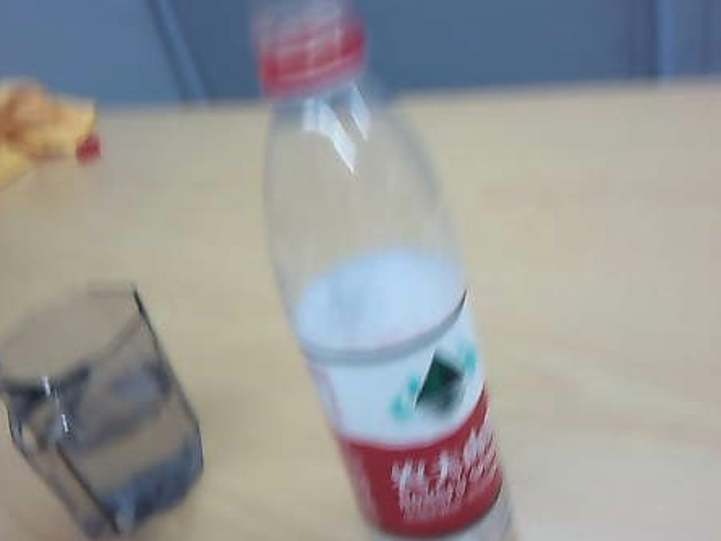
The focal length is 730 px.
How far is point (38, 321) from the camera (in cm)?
38.8
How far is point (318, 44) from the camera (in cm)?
19.5
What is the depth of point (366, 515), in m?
0.293
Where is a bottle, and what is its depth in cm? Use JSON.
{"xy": [358, 222], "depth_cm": 21.7}
